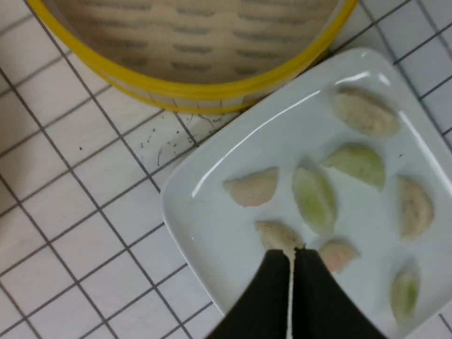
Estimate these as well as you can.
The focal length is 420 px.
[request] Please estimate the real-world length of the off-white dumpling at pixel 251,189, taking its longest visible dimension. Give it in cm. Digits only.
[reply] 4.0
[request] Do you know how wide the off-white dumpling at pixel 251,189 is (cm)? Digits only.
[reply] 2.7
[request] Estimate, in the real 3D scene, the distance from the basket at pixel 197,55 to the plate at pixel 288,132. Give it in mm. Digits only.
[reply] 98
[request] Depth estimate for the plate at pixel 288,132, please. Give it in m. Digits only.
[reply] 0.366
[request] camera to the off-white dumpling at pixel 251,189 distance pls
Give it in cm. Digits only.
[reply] 35.6
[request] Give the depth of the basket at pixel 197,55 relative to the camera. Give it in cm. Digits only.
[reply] 32.7
